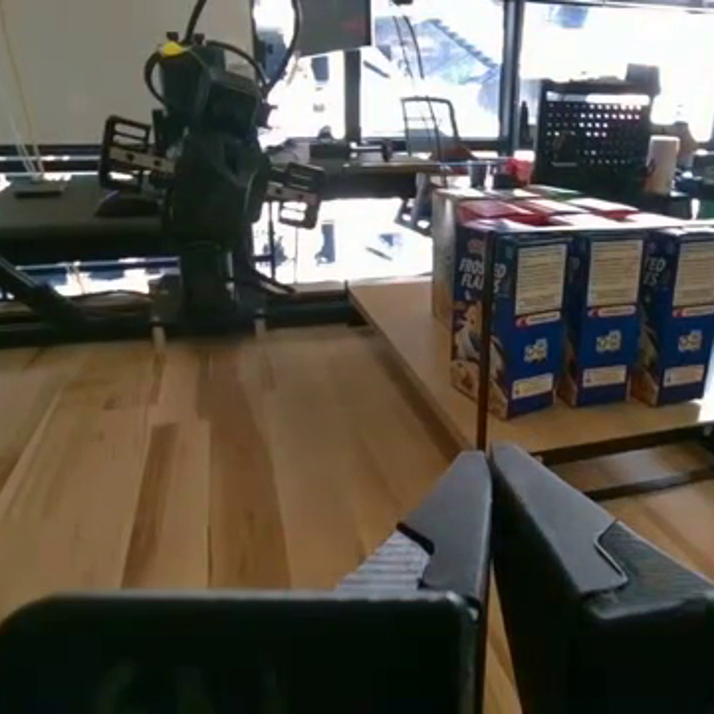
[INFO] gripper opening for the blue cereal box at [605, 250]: 51mm.
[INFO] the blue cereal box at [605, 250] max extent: 118mm.
